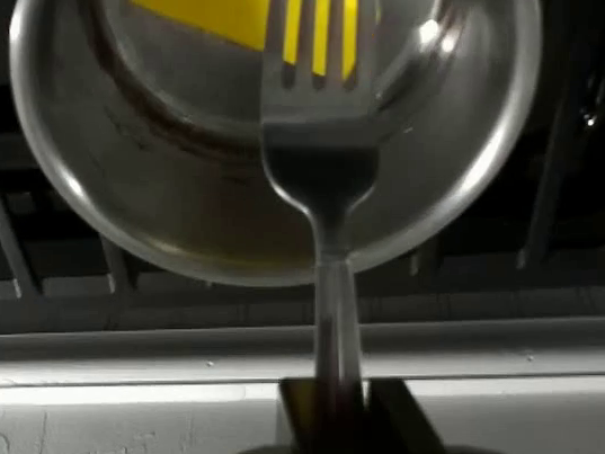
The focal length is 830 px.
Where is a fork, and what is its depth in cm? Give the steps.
Location: (319, 141)
Edges: (272, 185), (374, 185)
Size in pixels = 374 - 272 = 102 px
Real size ≈ 2.2 cm
Depth = focal length * real size / size in pixels = 830 * 2.2 / 102 = 17.9 cm
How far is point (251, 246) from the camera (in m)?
0.310
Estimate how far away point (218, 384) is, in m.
0.514
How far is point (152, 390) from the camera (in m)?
0.519
